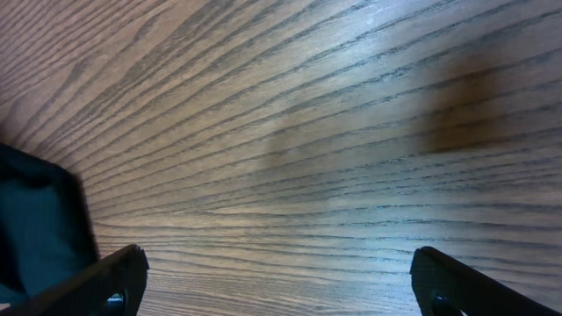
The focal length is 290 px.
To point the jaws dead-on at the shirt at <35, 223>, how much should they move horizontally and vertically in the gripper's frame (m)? Left 0.220 metres, down 0.089 metres
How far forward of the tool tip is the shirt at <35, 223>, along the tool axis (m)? 0.133 metres
